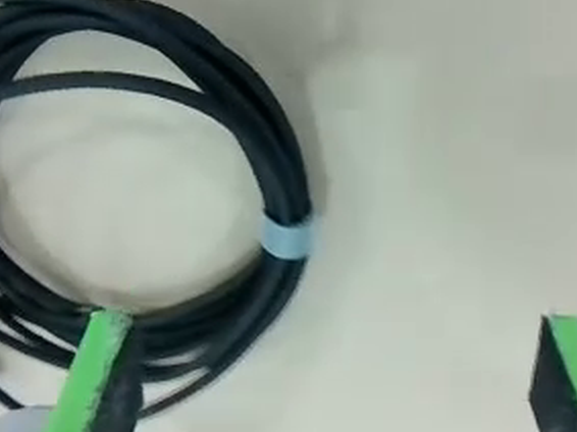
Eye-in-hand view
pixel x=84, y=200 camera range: 23.0 centimeters
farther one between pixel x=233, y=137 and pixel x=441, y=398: Pixel x=441, y=398
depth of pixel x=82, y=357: 13.0 centimeters
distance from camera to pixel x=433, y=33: 18.6 centimeters
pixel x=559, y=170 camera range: 20.0 centimeters
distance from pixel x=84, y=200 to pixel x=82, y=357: 10.8 centimeters
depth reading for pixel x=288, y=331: 24.3 centimeters
